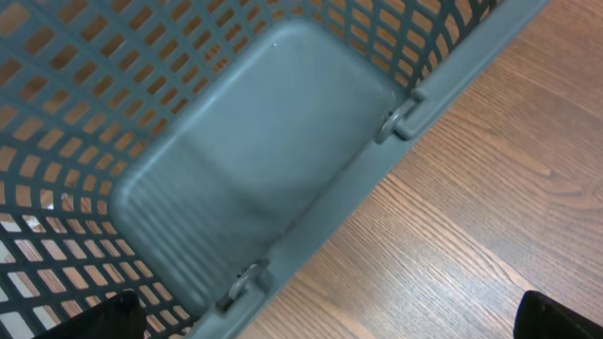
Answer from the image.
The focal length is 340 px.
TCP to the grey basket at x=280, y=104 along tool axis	378 millimeters
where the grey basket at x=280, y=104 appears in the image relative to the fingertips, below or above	above
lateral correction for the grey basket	left
